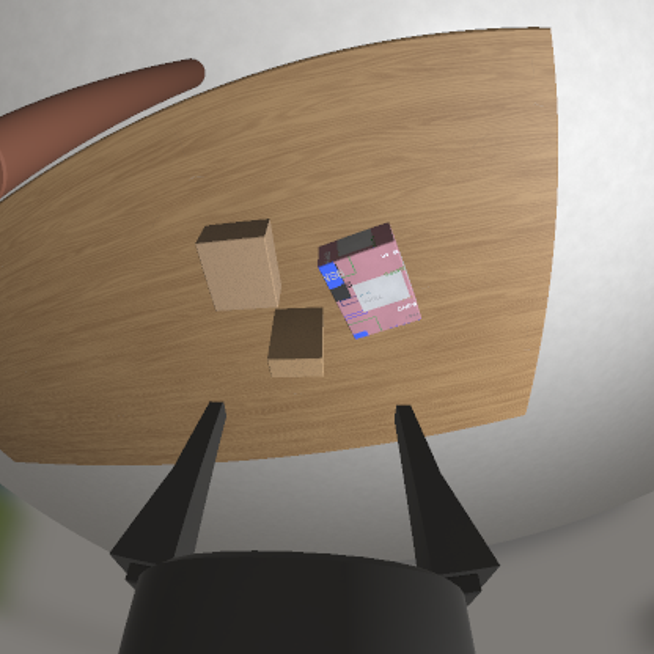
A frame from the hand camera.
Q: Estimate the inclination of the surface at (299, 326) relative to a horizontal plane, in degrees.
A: 90
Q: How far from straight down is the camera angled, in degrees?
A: 42
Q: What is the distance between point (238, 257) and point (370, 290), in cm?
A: 12.7
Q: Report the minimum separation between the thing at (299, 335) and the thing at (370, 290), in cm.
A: 2.6
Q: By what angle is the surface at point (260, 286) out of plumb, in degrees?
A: 90
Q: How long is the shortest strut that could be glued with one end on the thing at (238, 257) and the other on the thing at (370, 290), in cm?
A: 4.3
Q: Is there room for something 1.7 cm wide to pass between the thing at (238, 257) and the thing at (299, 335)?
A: Yes.
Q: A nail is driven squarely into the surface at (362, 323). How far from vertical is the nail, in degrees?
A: 0
